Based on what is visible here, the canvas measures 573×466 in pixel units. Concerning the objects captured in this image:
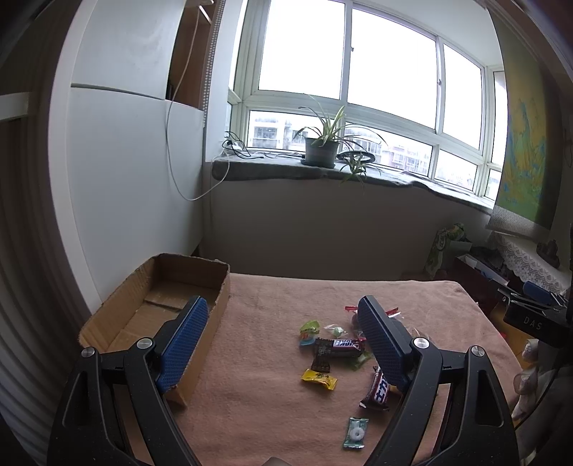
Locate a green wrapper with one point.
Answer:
(355,433)

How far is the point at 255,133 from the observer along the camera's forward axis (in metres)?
1.460

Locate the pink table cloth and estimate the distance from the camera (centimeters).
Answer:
(272, 376), 26.0 centimeters

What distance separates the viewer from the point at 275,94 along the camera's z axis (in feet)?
4.273

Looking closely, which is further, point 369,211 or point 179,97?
point 369,211

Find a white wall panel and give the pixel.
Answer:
[118,179]

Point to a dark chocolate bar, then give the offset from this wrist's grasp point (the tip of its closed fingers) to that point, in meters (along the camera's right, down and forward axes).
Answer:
[378, 389], offset (0.128, 0.166, 0.091)

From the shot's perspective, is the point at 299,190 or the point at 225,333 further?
the point at 299,190

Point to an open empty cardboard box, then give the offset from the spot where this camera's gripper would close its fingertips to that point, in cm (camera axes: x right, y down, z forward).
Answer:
(154,308), offset (-23.0, 9.3, 20.6)

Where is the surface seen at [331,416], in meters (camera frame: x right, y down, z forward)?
(0.062, 0.223, 0.204)

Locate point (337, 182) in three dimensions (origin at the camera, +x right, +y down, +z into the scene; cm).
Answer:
(21.3, -21.6, 81.5)

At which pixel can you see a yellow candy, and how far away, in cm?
(319,379), 24.9 cm

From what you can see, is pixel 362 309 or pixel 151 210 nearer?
pixel 362 309

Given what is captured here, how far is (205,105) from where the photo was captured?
66.8 cm

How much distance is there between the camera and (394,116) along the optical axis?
1.365m

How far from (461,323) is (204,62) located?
109.4 centimetres

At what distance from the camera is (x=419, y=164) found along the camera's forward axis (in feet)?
5.029

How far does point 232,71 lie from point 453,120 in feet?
6.131

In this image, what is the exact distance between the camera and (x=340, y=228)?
89.1cm

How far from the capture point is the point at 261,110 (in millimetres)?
1367

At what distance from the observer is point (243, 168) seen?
79.5 centimetres

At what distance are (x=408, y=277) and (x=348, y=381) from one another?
0.930 meters

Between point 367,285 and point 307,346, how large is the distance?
9.03 inches
